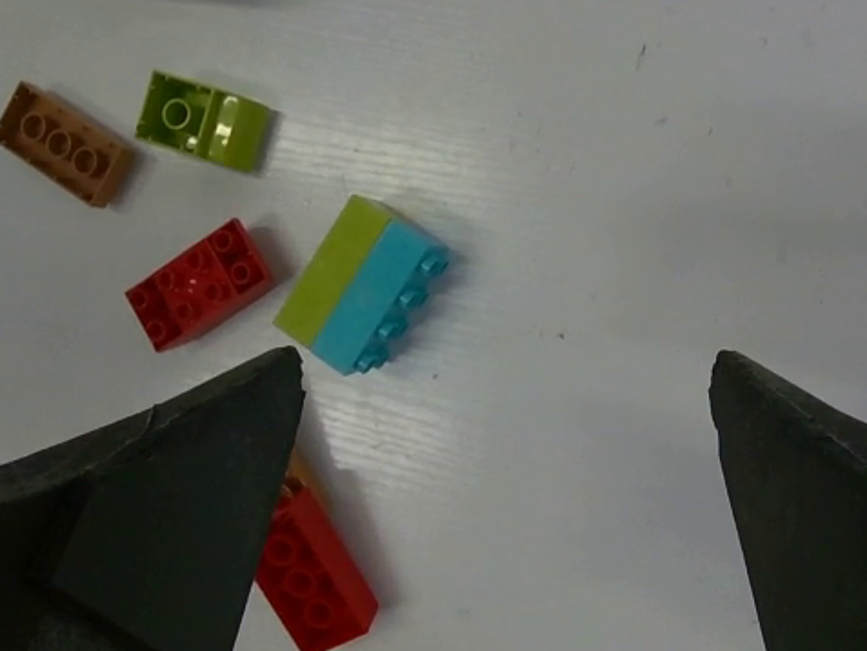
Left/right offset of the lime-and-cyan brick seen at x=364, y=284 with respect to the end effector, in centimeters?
Left: 6.2 centimeters
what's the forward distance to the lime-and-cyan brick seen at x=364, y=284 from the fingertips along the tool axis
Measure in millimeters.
100 millimeters
